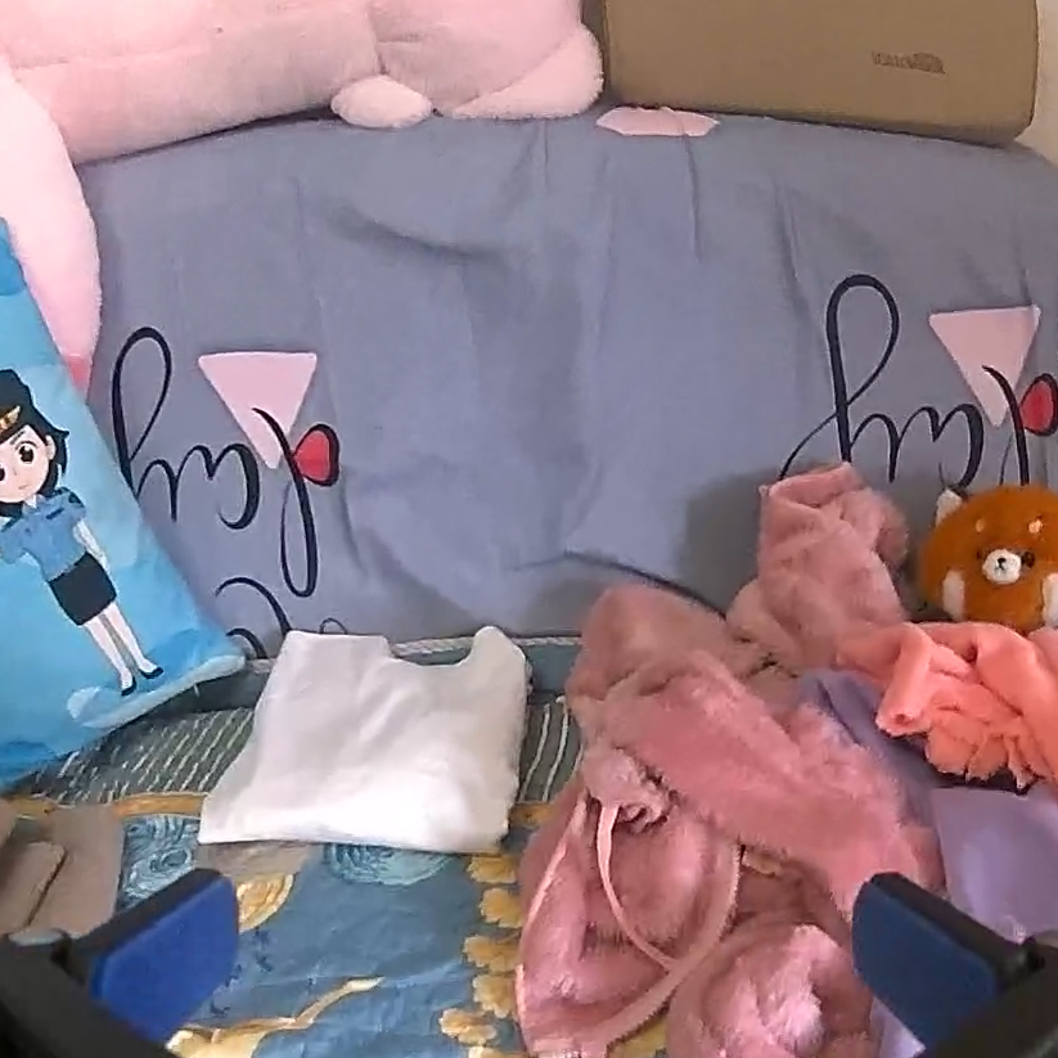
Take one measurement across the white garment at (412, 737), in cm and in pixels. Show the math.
True size ≈ 19.8 cm
Endpoints: (252, 731), (519, 742)
Size in pixels = √((519 − 252)² + (742 − 731)²) = 267 px
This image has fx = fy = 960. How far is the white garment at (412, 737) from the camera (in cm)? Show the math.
Depth = focal length × true size / size in pixels = 960 × 19.8 / 267 = 71.2 cm
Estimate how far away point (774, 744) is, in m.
0.54
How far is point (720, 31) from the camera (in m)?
0.64
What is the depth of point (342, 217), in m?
0.69
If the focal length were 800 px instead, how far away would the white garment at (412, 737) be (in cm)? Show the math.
Depth = focal length × true size / size in pixels = 800 × 19.8 / 267 = 59.3 cm
